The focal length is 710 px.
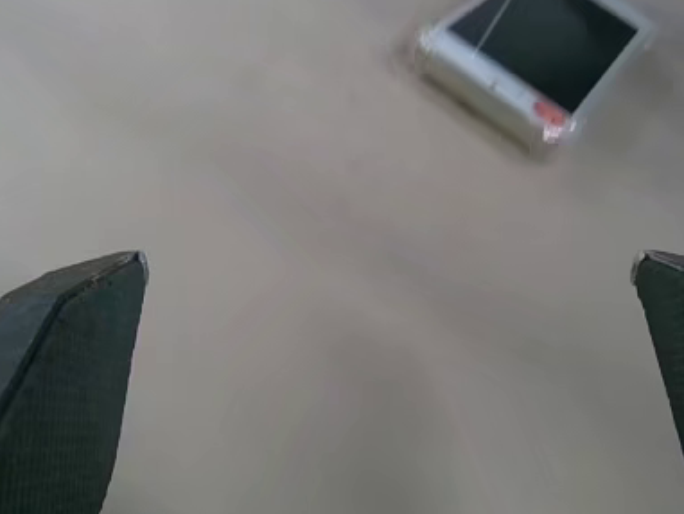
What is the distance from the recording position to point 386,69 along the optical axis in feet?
0.69

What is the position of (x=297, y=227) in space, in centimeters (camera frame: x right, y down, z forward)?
(-1.0, -0.7, 15.7)

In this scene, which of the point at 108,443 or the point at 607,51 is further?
the point at 607,51

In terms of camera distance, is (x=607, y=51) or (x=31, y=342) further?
(x=607, y=51)

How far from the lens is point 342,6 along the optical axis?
223mm

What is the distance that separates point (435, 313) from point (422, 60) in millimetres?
98

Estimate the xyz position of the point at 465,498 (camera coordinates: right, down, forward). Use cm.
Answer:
(2.2, 4.3, 12.6)

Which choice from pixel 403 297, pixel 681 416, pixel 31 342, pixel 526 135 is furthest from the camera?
pixel 526 135

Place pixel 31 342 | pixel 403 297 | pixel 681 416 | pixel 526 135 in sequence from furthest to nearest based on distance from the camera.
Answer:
pixel 526 135 → pixel 403 297 → pixel 681 416 → pixel 31 342

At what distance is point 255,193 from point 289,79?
0.05 meters

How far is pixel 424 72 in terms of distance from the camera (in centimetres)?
21.6

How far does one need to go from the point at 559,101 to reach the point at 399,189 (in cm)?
7.9

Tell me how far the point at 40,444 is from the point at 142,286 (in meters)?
0.04

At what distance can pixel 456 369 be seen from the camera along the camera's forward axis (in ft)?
0.47

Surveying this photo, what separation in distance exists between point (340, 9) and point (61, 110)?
102 mm

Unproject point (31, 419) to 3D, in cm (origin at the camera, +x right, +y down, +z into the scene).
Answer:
(-2.8, 1.5, 6.4)

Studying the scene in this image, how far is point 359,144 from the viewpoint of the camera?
185mm

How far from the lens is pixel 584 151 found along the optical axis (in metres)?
0.22

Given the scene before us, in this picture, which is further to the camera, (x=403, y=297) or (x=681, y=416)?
(x=403, y=297)

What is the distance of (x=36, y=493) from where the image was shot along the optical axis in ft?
0.21

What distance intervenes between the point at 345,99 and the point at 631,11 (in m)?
0.15

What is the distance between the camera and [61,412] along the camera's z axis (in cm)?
7.0

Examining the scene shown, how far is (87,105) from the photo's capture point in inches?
6.22
